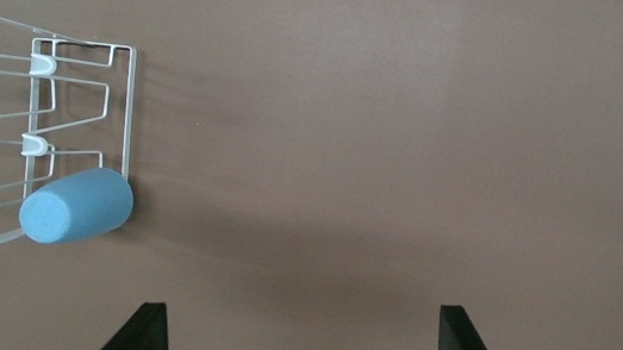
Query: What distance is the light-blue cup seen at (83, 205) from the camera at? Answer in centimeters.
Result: 48 centimeters
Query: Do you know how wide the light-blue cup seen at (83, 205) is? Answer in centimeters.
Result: 7 centimeters
